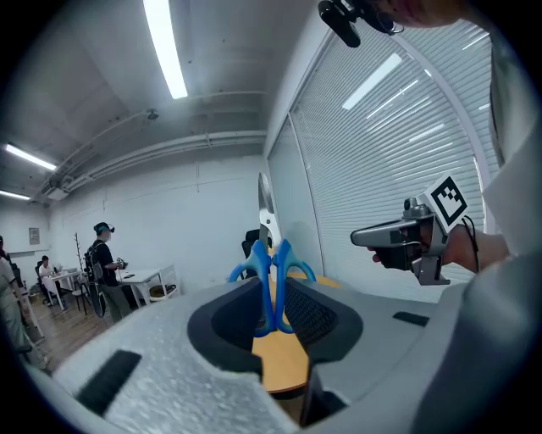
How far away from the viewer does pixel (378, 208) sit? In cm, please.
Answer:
Close to 59.9 cm.
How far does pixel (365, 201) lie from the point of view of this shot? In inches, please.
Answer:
Looks like 26.6 in.
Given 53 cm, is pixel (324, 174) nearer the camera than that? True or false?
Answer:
False
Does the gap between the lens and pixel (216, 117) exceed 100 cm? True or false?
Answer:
True
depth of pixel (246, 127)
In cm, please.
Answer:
Roughly 236.0 cm.
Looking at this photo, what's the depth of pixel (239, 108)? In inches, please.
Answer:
75.3 in, roughly.
